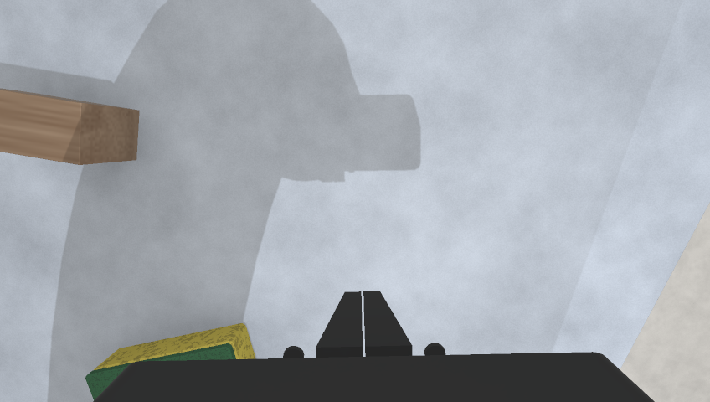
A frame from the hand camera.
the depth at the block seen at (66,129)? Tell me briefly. The estimated depth of the block seen at (66,129) from the camera is 19.6 cm.
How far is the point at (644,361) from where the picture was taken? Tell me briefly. The z-distance from the camera to the point at (644,361) is 116.2 cm.
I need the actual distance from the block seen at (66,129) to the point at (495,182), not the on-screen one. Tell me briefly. The block seen at (66,129) and the point at (495,182) sit about 25.4 cm from each other.
